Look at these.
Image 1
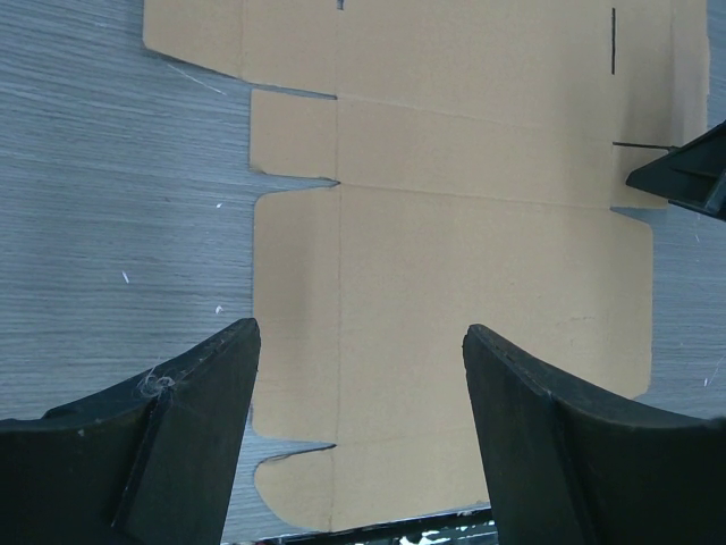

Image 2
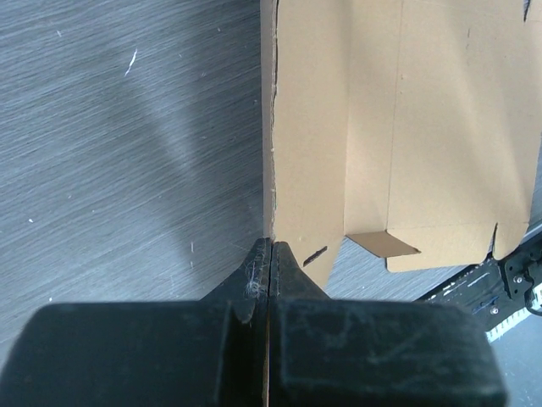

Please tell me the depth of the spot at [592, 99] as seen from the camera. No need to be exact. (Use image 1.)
Roughly 385 mm.
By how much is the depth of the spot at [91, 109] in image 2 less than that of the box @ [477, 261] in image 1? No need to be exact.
64 mm.
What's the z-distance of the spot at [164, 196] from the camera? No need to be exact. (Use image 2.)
Roughly 311 mm.
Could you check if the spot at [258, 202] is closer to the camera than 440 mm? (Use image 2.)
Yes.
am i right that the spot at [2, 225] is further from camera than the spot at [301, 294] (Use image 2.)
Yes.
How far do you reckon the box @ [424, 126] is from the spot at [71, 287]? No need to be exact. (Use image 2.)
Roughly 411 mm.
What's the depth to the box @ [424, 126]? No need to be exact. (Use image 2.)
Roughly 391 mm.
